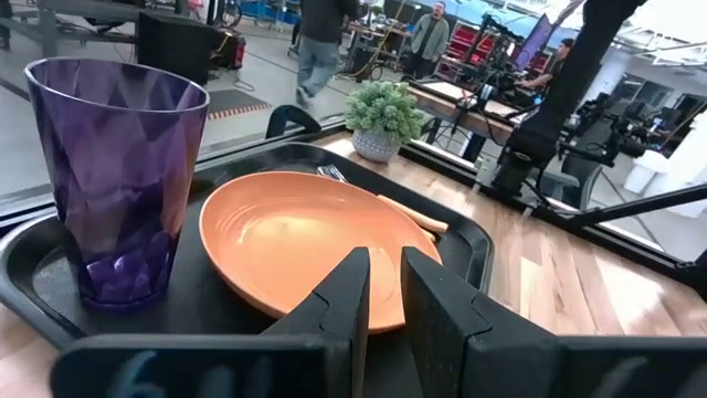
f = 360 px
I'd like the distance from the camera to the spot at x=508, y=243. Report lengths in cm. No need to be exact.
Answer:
Approximately 56 cm.
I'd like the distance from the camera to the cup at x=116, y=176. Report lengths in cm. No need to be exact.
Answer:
Approximately 20 cm.
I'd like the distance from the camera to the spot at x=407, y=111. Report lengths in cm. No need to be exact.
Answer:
Approximately 64 cm.
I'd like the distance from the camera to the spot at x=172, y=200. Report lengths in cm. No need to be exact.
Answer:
Approximately 24 cm.
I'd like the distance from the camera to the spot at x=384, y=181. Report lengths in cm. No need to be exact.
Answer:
Approximately 57 cm.
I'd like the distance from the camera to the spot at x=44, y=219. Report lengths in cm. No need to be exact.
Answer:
Approximately 28 cm.
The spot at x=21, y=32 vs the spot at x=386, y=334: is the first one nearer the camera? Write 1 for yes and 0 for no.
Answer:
0
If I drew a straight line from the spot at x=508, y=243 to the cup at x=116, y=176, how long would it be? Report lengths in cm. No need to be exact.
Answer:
Approximately 53 cm.
